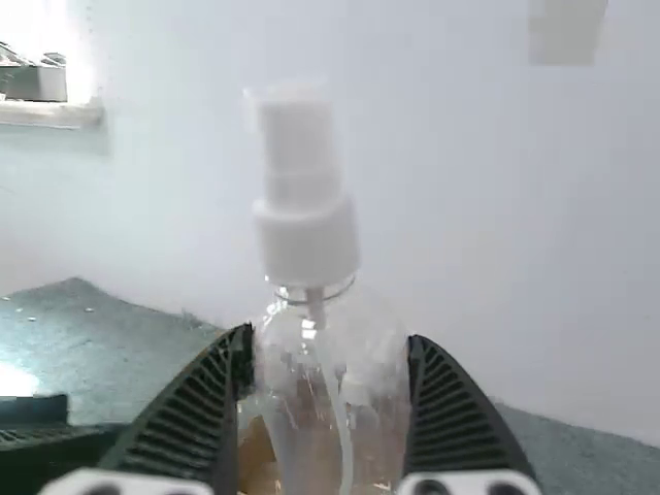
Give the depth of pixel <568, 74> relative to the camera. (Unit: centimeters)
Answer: 42.6 centimeters.
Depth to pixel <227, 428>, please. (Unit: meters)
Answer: 0.093 meters.
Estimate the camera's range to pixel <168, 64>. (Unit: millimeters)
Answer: 600 millimeters.
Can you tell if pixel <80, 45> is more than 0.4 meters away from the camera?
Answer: Yep.
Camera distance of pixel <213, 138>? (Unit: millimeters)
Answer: 607 millimeters.
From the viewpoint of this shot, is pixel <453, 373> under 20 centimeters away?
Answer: Yep.
